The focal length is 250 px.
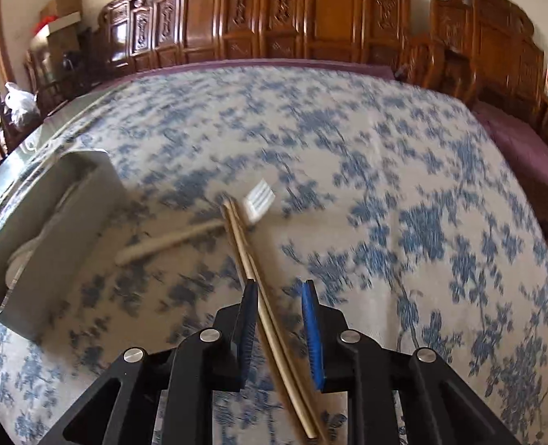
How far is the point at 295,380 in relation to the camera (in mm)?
127

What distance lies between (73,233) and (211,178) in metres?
0.15

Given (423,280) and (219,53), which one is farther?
(219,53)

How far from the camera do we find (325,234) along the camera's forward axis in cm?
20.0

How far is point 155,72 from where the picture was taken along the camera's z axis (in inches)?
44.09

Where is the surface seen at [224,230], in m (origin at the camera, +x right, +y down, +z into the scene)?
(-0.041, 0.006, 0.208)

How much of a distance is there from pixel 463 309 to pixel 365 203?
0.423 feet

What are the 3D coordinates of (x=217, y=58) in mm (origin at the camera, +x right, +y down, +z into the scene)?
(-305, -881, 1117)

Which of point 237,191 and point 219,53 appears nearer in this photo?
point 237,191

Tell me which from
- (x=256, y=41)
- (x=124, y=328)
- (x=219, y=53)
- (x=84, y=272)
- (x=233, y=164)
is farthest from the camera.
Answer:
(x=219, y=53)

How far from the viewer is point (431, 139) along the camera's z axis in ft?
0.98

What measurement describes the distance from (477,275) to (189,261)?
24.4 centimetres

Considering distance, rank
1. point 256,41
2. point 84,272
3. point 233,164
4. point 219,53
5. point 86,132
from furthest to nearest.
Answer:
point 219,53 > point 256,41 > point 86,132 > point 233,164 > point 84,272

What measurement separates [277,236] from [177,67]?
1387 millimetres

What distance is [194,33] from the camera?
1.05m

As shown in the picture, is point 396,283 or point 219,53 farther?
point 219,53

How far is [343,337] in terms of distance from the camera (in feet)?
0.24

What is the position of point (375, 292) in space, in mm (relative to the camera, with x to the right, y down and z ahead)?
(71, 49, 163)

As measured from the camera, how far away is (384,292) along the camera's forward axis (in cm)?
16.2

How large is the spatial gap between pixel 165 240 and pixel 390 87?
51.5 centimetres

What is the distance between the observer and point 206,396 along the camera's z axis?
52 millimetres

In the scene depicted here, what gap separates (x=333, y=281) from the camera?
0.17 metres

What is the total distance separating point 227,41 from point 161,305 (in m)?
1.35
